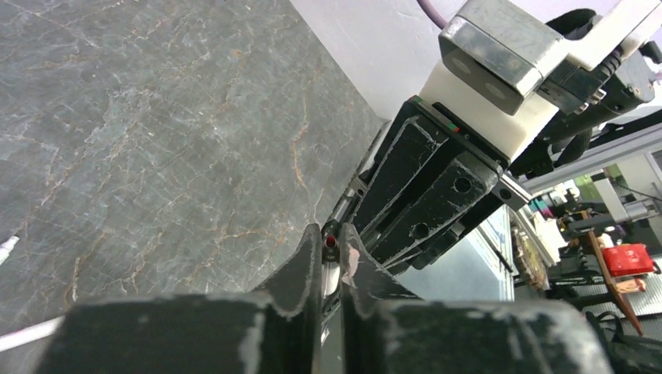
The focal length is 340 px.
1. Of the surface at (418, 202) and the surface at (578, 262), which is a longer way from the camera? Reply in plain English.
Between the surface at (418, 202) and the surface at (578, 262), the more distant from the lens is the surface at (578, 262).
2. What distance is the surface at (644, 281) from the camera at? Reply in plain English.
The distance between the lens and the surface at (644, 281) is 2678 millimetres.
3. Which is the closer of the two, the surface at (399, 67) or the surface at (107, 92)? Reply in plain English.
Looking at the surface at (399, 67) and the surface at (107, 92), what sits nearer the lens is the surface at (107, 92).
4. The surface at (241, 89) — depth? Reply in plain English.
From where the picture was taken, the surface at (241, 89) is about 472 millimetres away.
5. Would you say the surface at (290, 172) lies more than 1000 millimetres from where the camera is?
no
